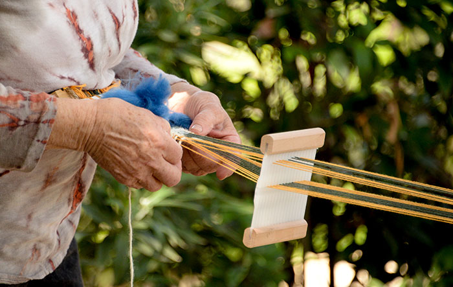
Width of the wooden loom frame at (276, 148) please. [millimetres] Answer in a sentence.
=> My estimate is 92mm.
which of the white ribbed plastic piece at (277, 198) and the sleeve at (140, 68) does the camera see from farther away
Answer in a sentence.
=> The sleeve sits farther back.
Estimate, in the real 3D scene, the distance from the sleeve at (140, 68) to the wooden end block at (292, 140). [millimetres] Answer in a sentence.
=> I'd say 306mm.
